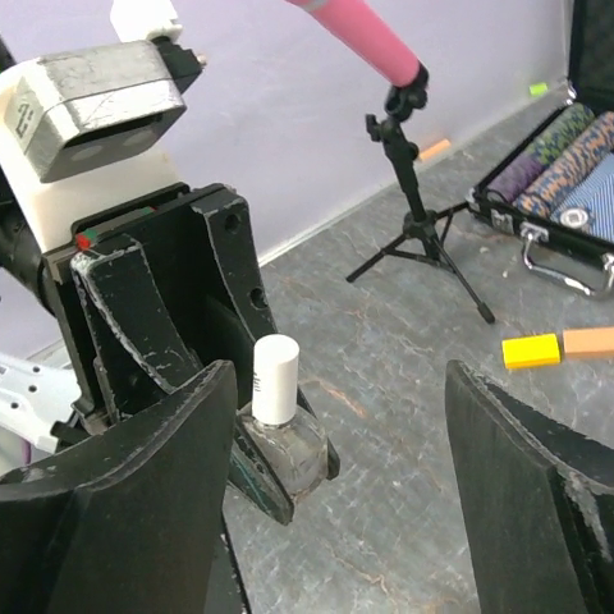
Trimming one side off the image so that the wooden block seen at 587,342 is cut out, which side goes, the left or right?
right
If the wooden block seen at 587,342 is going to bump into the small bottle seen at 287,431 by moving sideways, it has to move which way in the picture, right or left?
left
Coming at the white cap seen at 275,348 from the side opposite the yellow block seen at 531,351: is that the left or right in the camera image?
left
Suppose the yellow block seen at 531,351 and the white cap seen at 275,348 swapped positions. From the camera's view, which side of the yellow block seen at 531,351 would the white cap seen at 275,348 sit on, left or right?
right
Suppose a leash fixed at the camera lets a toy go as far as the wooden block seen at 587,342 at most. Could the toy get to the white cap seen at 275,348?
yes
